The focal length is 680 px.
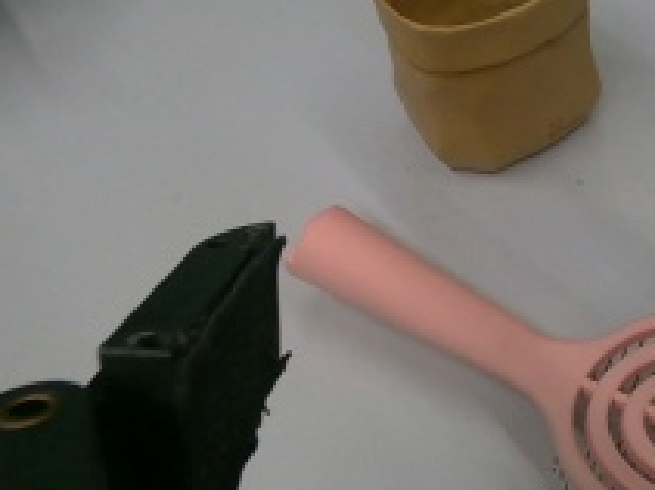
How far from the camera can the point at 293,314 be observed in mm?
264

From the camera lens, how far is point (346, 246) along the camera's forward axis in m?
0.234

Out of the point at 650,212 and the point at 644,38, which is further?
the point at 644,38

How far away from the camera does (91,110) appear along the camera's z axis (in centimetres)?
36.4

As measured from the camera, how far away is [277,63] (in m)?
0.344

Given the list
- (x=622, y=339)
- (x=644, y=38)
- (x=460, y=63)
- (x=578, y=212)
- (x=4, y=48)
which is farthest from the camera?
(x=4, y=48)

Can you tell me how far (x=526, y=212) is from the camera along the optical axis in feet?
0.844

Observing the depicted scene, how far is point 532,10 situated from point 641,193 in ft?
0.285

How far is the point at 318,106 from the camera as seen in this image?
320 mm

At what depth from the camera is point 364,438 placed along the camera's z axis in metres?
0.230

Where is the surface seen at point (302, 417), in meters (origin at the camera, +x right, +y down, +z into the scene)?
(-0.008, 0.060, 0.241)

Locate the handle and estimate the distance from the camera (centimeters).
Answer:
[417,296], 22.2 centimeters

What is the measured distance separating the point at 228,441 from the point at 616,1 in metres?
0.301

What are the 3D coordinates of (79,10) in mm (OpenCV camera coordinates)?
(-145, -140, 418)

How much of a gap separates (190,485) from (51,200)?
0.951 feet

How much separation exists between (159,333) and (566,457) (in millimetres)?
144

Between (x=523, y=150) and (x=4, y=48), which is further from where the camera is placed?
(x=4, y=48)

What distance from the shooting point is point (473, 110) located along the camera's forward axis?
241mm
